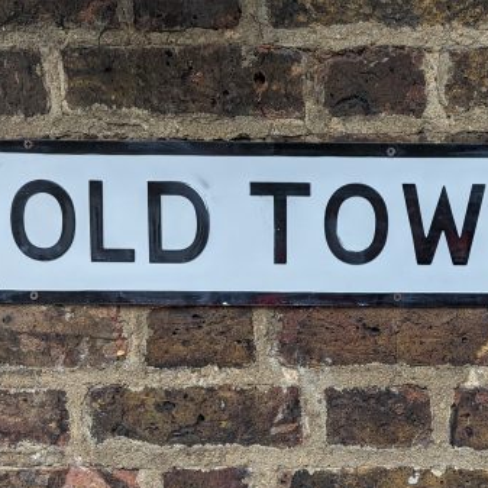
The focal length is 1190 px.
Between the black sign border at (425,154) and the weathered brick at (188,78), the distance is 23.3cm.
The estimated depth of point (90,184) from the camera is 111.5cm.
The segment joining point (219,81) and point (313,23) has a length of 10.3cm.
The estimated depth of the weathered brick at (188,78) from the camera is 111.7cm.
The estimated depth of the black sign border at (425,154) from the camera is 111.7cm.
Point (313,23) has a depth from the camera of 111.3cm.
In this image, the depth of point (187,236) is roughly 112.3cm.
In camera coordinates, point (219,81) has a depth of 111.8cm.
